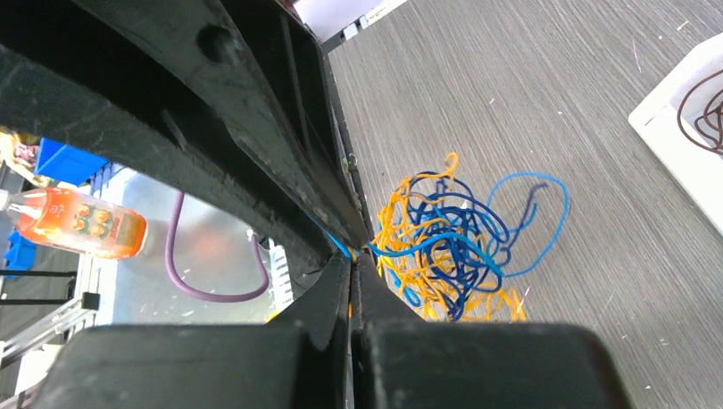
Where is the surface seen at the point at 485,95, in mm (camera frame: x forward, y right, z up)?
(418, 133, 117)

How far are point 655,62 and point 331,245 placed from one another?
36.6 cm

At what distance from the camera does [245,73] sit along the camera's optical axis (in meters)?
0.091

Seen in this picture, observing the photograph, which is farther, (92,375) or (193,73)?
(193,73)

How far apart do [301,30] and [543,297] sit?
29.0 cm

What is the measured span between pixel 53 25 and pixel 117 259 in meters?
0.712

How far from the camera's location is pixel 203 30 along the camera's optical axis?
8.2 cm

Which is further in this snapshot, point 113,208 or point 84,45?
point 113,208

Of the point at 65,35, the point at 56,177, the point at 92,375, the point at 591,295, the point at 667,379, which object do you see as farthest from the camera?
the point at 56,177

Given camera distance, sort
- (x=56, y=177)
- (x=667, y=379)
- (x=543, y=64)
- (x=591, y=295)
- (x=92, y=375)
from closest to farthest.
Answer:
(x=92, y=375) → (x=667, y=379) → (x=591, y=295) → (x=543, y=64) → (x=56, y=177)

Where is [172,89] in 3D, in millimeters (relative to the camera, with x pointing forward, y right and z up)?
(104, -51, 31)

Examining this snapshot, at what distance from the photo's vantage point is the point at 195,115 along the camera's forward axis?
0.108m

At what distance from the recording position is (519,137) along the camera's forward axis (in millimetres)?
383

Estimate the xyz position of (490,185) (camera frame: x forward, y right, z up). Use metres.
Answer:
(0.379, 0.126, 0.019)

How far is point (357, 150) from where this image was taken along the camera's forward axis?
1.586ft

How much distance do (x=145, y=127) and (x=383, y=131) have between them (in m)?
0.394

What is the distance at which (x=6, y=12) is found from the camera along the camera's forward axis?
72 mm

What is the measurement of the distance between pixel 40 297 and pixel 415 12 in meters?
3.176

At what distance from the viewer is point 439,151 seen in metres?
0.422

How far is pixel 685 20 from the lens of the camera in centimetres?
34.3

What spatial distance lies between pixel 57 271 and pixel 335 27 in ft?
9.664

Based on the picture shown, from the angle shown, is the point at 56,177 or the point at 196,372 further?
the point at 56,177

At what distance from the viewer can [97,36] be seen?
89 mm
